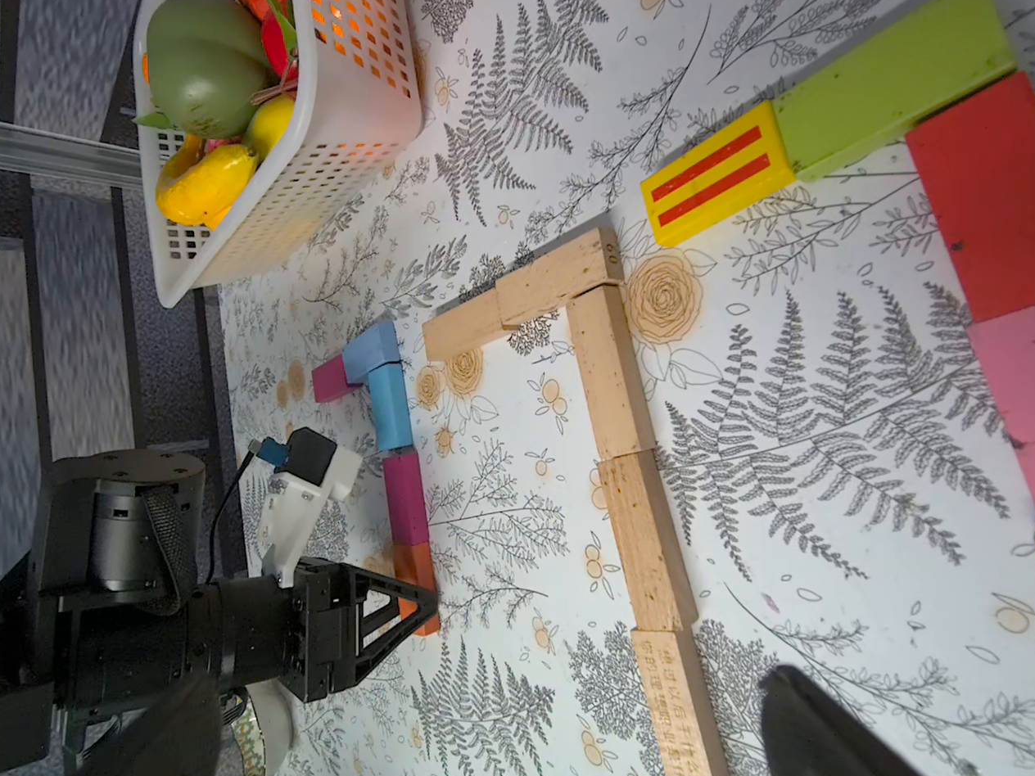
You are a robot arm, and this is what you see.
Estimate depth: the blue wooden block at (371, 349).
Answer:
Roughly 425 mm.
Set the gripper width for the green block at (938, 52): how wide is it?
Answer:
31 mm
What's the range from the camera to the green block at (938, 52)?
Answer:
I'd say 171 mm.
